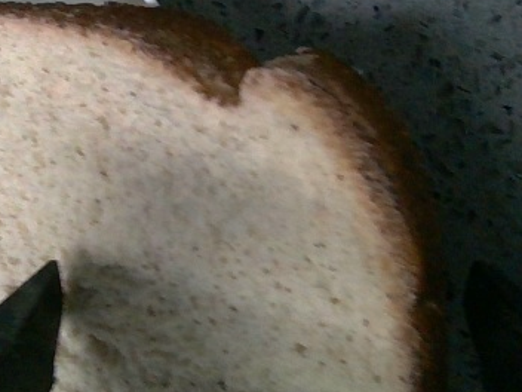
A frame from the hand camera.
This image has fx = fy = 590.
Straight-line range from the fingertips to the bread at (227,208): 2 centimetres.
